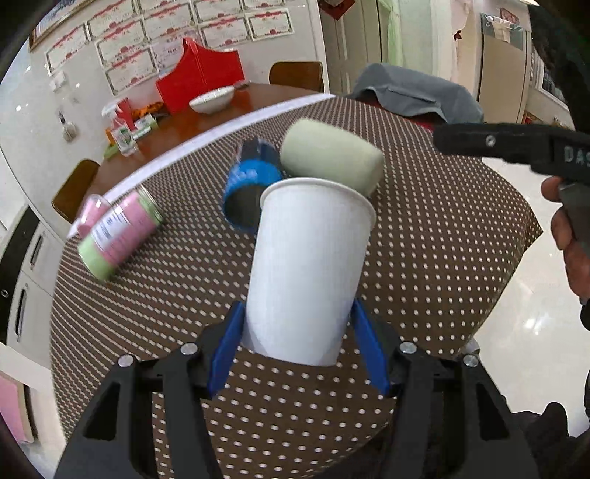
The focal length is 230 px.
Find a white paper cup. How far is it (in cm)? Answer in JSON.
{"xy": [316, 225], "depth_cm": 10.4}
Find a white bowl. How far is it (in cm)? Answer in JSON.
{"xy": [216, 100], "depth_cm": 58.8}
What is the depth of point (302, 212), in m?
0.106
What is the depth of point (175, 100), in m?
0.784
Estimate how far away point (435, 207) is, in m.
0.235
